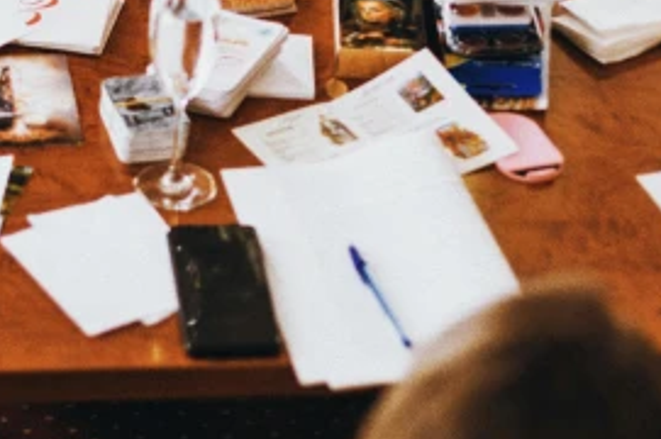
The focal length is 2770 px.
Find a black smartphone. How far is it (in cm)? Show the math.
Position in the image: (223, 293)
Edge pixels: (203, 225), (240, 354)
Span in pixels = sqrt((240 - 203)**2 + (354 - 225)**2) = 134 px
Physical span ~ 10.6 cm
Depth = focal length * physical span / span in pixels = 2770 * 10.6 / 134 = 219.1 cm
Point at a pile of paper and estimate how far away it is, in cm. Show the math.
Position in the image: (386, 247)
Edge pixels: (259, 245), (515, 274)
Span in pixels = sqrt((515 - 259)**2 + (274 - 245)**2) = 258 px
Physical span ~ 20.9 cm
Depth = focal length * physical span / span in pixels = 2770 * 20.9 / 258 = 224.4 cm
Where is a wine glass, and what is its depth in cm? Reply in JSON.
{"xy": [181, 74], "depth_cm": 224.7}
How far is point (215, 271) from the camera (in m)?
2.196
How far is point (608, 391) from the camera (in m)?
1.500
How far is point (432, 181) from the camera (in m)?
2.307
